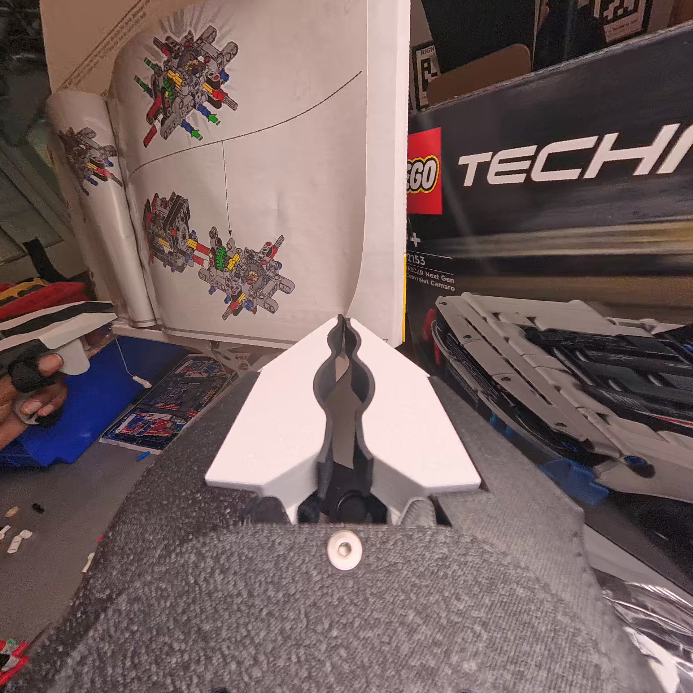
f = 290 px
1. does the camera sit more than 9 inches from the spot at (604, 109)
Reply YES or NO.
NO
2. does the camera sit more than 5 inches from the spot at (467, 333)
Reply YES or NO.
YES
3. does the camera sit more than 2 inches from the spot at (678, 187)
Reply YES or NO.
YES
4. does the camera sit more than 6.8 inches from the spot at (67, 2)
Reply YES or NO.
YES
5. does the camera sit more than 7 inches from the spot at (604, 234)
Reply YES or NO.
NO
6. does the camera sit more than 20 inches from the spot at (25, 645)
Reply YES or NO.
NO
